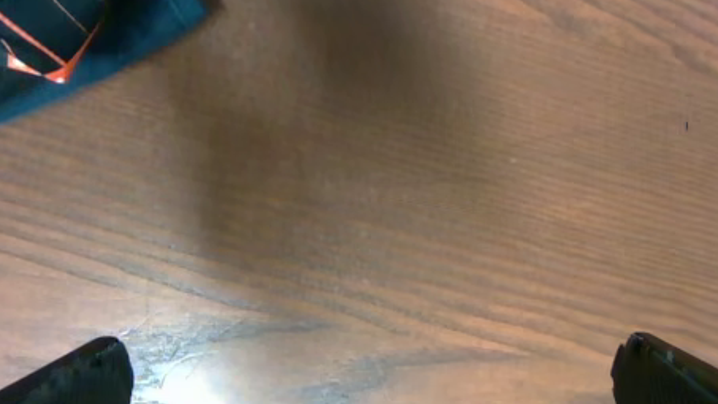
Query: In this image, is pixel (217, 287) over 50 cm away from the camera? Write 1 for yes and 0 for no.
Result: 0
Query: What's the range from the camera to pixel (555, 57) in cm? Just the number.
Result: 28.2
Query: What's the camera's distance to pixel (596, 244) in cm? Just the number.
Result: 27.7
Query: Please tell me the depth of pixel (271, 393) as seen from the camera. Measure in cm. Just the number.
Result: 23.8
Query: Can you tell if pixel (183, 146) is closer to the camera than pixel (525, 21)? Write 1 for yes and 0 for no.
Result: 1
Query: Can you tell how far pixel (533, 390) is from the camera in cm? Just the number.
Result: 26.2
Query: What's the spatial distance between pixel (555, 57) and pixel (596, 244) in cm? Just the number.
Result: 10.6
